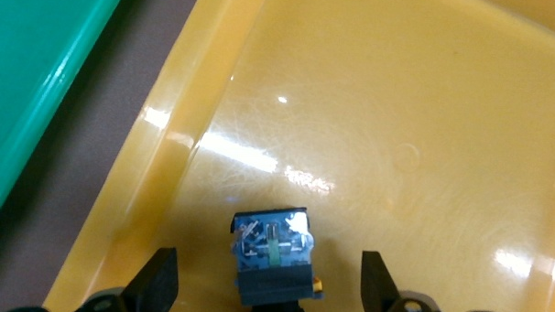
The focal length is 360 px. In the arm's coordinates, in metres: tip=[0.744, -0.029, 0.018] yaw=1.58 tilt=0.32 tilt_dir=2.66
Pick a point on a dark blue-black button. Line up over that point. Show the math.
Dark blue-black button: at (273, 257)
Where the gripper would land: (272, 263)
Error right in the image ≈ -0.001 m
Error up in the image ≈ 0.004 m
Image right, in the arm's axes = (cos(yaw), sin(yaw)) = (cos(1.58), sin(1.58)) = (-0.009, 1.000)
Image up, in the arm's axes = (-sin(yaw), cos(yaw)) = (-1.000, -0.009)
Move = error right × image right + error up × image up = -0.001 × (-0.009, 1.000) + 0.004 × (-1.000, -0.009) = (-0.004, -0.001) m
New position = tip + move = (0.744, -0.029) + (-0.004, -0.001) = (0.740, -0.030) m
Length of the move = √((-0.004)² + (-0.001)²) = 0.004 m
Lined up to begin with (within 0.02 m)? 0.004 < 0.02, so yes
